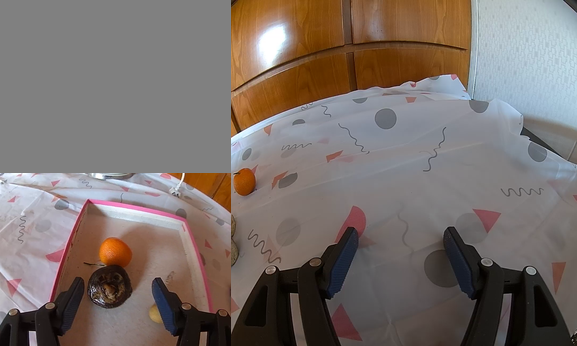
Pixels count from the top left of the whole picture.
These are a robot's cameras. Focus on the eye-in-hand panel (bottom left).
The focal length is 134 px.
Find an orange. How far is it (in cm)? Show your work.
Pixel: (115, 252)
Endpoints: (99, 250), (132, 254)
Apparent span = √((132 − 99)² + (254 − 250)²) = 33 px
Physical span ≈ 3.8 cm
Depth = focal length × physical span / apparent span = 134 × 3.8 / 33 = 15.4 cm
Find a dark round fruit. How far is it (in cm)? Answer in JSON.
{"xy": [109, 289], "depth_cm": 12.2}
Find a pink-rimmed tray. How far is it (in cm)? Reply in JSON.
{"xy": [66, 254], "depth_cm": 14.7}
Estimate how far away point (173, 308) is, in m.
0.069
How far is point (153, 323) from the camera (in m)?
0.132
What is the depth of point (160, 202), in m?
0.271
